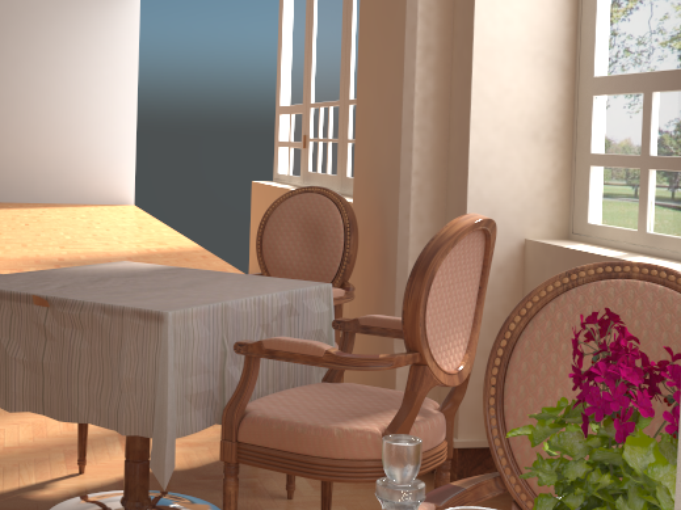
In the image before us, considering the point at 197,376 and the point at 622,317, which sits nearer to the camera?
the point at 622,317

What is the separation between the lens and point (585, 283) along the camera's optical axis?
5.57 ft

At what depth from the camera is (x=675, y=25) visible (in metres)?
3.21

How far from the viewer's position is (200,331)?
282 cm

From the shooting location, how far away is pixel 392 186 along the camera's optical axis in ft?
12.8

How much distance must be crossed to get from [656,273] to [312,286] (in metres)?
1.70

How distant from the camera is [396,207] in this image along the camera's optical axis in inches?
152

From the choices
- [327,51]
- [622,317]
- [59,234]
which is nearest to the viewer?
[622,317]

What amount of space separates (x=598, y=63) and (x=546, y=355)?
2.14 meters

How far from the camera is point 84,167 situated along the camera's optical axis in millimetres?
17580

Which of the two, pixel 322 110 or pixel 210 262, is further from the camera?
pixel 210 262

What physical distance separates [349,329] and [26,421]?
1.72 m

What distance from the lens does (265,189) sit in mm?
7476

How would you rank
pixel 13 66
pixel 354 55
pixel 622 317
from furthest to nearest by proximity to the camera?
1. pixel 13 66
2. pixel 354 55
3. pixel 622 317

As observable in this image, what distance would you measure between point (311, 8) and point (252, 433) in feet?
15.1

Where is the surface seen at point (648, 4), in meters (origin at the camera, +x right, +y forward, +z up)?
(0.87, 3.33, 0.71)

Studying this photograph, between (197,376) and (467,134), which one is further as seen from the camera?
(467,134)

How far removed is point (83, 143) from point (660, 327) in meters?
16.6

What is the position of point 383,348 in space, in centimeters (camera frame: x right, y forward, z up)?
(14, 400, -31)

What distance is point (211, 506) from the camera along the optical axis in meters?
3.42

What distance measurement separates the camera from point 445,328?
2.78 metres

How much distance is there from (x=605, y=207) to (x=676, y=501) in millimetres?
3026

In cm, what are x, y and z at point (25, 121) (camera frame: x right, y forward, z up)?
(-477, 1727, 202)
